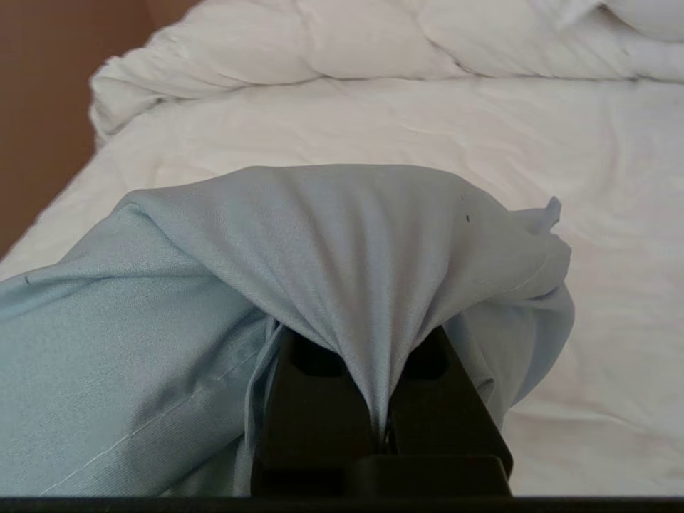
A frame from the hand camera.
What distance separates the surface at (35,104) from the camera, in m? 1.694 metres
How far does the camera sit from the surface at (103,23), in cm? 200.4 centimetres
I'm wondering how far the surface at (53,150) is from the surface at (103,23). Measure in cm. 67.0 centimetres
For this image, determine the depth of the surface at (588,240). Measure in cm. 67.5 centimetres
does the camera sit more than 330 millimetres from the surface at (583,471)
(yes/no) yes
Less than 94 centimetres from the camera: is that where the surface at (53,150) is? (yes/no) no
